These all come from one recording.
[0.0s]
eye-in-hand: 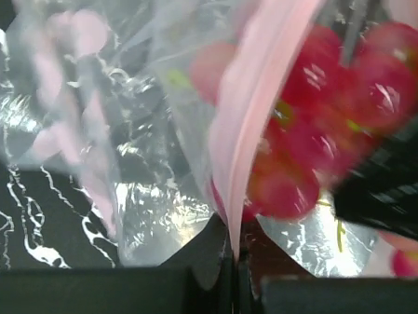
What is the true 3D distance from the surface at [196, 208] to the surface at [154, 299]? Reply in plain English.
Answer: About 0.275 meters, straight-line.
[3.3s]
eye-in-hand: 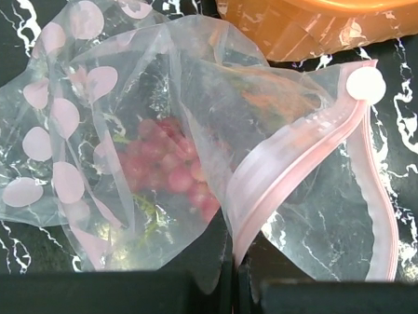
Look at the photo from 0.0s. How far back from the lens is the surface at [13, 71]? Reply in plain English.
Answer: Close to 0.328 meters.
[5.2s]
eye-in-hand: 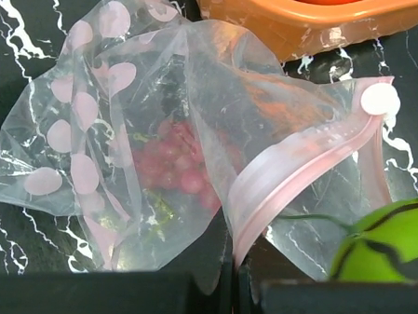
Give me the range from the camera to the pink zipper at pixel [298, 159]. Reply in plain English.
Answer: It's 0.111 meters away.
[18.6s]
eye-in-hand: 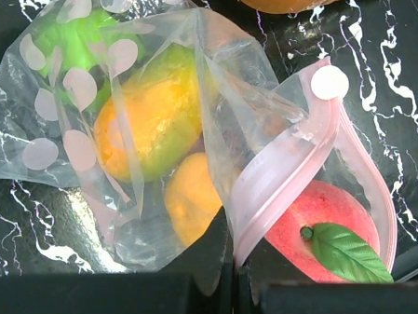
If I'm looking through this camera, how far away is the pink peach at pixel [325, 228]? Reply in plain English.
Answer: The depth is 0.174 meters.
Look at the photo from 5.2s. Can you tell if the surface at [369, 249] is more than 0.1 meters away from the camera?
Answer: yes
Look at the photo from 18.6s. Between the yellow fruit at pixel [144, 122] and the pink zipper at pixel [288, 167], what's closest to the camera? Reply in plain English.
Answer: The pink zipper is nearer the lens.
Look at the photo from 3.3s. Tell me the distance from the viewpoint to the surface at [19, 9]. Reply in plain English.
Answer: The surface at [19, 9] sits about 0.338 meters away.
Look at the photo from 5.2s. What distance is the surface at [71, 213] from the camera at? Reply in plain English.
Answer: 0.337 meters, roughly.
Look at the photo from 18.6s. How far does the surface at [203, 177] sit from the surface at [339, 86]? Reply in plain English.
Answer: Around 0.108 meters, point to point.
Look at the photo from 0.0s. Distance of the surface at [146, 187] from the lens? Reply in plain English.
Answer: It's roughly 0.321 meters from the lens.
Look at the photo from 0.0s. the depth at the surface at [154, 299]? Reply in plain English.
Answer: Close to 0.037 meters.
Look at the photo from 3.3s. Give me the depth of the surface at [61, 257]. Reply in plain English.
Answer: Somewhere near 0.329 meters.
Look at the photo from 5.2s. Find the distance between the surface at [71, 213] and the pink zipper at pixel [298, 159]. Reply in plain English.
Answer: Somewhere around 0.275 meters.
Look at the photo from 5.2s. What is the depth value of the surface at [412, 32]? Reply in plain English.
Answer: Maybe 0.372 meters.
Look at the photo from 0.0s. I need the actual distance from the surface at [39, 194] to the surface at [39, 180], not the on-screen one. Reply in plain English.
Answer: About 0.012 meters.
